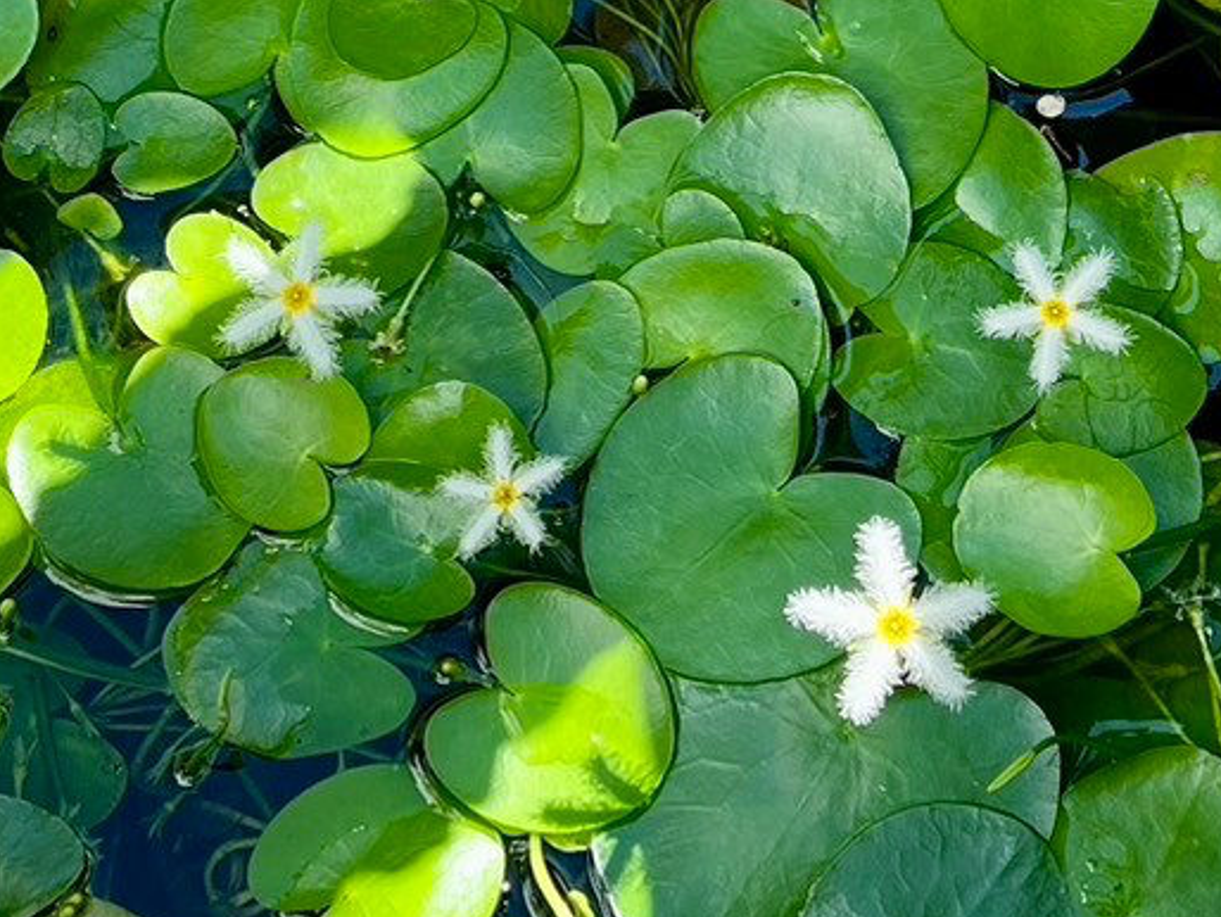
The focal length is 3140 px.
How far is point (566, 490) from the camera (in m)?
0.521
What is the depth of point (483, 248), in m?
0.541
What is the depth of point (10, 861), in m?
0.496
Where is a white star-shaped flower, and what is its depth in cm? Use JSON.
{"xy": [891, 628], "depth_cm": 48.9}
